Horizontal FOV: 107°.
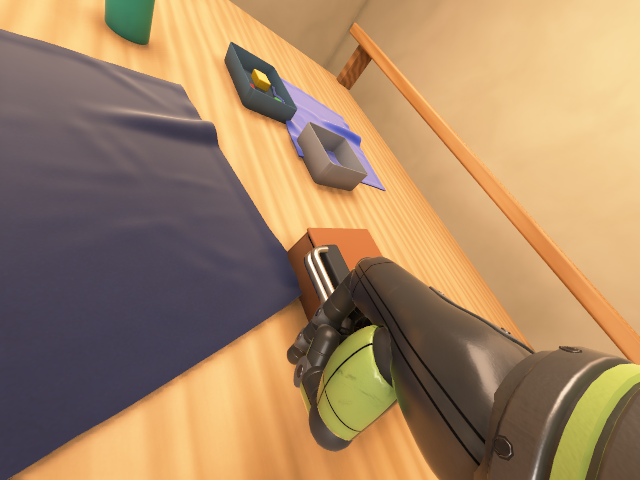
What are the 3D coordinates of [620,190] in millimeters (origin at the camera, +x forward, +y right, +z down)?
(1072, 1368, -225)

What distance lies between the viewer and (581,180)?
1155 mm

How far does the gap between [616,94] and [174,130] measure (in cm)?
180.0

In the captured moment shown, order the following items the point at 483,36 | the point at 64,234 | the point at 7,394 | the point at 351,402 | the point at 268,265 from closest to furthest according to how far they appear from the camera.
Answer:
the point at 351,402 → the point at 7,394 → the point at 64,234 → the point at 268,265 → the point at 483,36

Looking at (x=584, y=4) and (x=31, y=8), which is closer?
(x=31, y=8)

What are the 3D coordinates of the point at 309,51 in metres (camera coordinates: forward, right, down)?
(2.164, -0.097, -1.733)

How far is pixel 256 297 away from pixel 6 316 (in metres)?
0.17

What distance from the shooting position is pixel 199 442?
17.6 centimetres

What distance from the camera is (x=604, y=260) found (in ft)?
3.64

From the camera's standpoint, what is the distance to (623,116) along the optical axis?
1062mm

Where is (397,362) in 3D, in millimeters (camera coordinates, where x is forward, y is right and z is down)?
(78, 26, 40)

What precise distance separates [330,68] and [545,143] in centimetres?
190.8

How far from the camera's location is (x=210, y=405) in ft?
0.63

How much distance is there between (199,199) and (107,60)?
10.15 inches

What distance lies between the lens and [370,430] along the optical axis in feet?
0.87

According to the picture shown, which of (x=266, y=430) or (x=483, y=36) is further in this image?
(x=483, y=36)

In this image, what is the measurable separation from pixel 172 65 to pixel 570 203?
1.71 m

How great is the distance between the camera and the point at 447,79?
1566 millimetres

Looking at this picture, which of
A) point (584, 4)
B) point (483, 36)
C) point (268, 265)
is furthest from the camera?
point (483, 36)

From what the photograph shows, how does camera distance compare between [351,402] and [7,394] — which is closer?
[351,402]

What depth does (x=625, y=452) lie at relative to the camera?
3.7 centimetres

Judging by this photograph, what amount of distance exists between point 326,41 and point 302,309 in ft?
8.71

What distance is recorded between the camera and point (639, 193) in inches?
40.75
